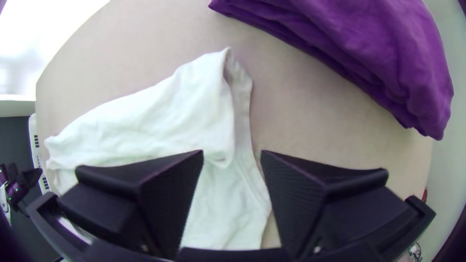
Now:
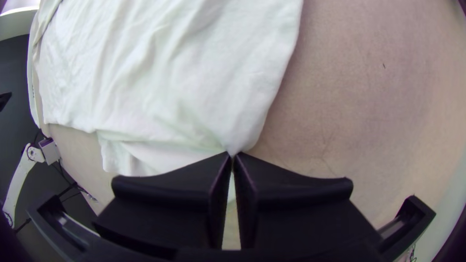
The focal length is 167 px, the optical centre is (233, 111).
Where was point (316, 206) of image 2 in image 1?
on the gripper
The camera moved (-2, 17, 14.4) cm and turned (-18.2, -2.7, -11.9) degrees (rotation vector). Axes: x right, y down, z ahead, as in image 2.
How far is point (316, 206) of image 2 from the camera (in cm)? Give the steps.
Same point in image 1: it moves with the camera, so can't triangulate
Depth: about 3.6 cm
